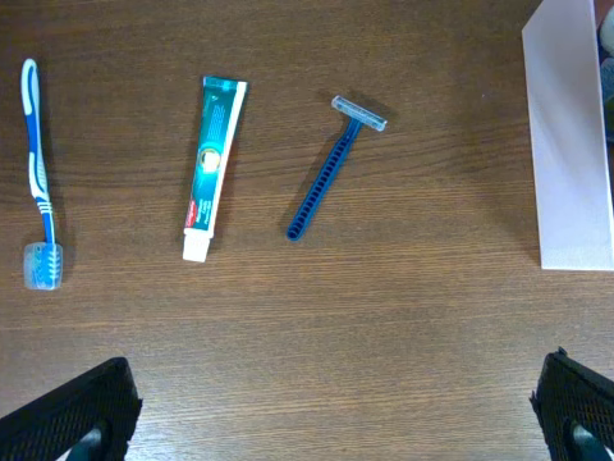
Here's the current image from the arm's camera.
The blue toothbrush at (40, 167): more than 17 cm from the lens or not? yes
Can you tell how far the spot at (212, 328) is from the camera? The camera is 32.5 cm from the spot at (212, 328).
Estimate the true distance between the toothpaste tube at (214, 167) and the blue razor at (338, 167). Somewhere around 9.3 cm.
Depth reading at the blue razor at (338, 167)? The depth is 31.8 cm.
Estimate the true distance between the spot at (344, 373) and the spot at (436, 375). roughly 6.8 cm
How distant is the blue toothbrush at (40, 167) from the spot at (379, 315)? Around 29.1 cm.
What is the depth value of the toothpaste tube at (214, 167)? The camera is 31.8 cm from the toothpaste tube at (214, 167).
